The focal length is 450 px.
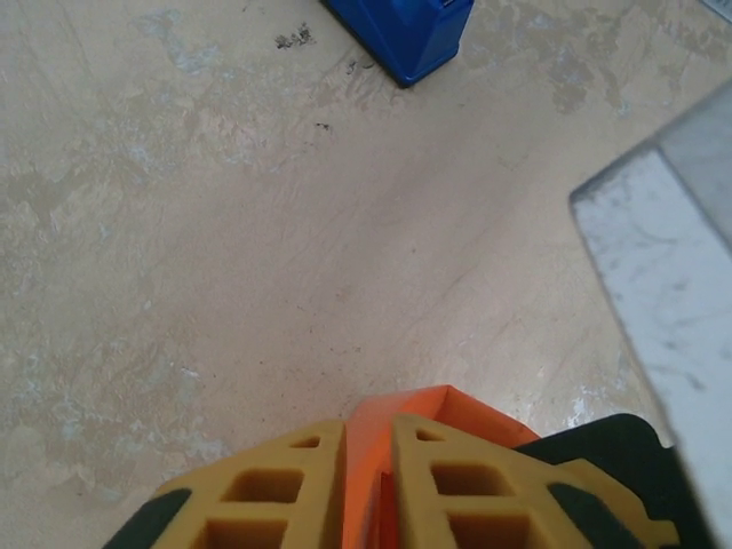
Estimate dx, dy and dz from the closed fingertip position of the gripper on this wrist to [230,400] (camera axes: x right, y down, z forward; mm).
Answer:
(-75, 39, 157)

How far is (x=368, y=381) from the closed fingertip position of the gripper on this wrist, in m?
0.179

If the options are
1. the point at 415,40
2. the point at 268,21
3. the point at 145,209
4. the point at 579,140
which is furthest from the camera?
the point at 579,140

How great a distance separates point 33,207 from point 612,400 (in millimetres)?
384

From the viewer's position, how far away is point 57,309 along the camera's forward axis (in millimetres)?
244

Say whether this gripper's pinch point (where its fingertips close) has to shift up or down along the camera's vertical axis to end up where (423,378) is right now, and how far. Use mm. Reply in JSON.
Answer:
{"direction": "down", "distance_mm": 32}

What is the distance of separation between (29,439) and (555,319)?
0.320m

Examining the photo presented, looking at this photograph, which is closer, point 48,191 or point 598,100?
point 48,191

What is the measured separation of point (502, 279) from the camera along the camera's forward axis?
30.7cm

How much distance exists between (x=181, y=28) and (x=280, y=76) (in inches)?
2.96

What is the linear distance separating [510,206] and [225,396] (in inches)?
9.11

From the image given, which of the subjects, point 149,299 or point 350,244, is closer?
point 149,299

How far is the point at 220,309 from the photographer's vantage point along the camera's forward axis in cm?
26.3

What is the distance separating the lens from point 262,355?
0.857 feet

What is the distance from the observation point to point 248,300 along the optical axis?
26.8 centimetres

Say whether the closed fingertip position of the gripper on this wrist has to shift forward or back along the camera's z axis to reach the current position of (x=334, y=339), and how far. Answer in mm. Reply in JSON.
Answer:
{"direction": "forward", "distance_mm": 179}

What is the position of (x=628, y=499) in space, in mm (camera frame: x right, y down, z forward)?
(46, 39, 76)

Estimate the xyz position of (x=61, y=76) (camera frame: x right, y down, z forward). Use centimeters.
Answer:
(-19.0, -12.4, 27.9)

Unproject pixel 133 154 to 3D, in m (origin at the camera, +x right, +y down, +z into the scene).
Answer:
(-0.142, -0.073, 0.276)

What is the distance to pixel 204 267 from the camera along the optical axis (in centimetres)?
26.7

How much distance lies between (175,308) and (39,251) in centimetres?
8.2

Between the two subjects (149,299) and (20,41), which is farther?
(20,41)

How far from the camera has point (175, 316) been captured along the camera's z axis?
0.257 m

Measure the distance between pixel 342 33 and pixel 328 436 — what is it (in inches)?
12.90

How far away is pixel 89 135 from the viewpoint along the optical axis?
273 mm

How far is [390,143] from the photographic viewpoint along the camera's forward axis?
0.317 meters

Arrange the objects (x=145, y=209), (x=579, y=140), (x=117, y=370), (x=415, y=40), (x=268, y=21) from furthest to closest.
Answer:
(x=579, y=140), (x=268, y=21), (x=415, y=40), (x=145, y=209), (x=117, y=370)
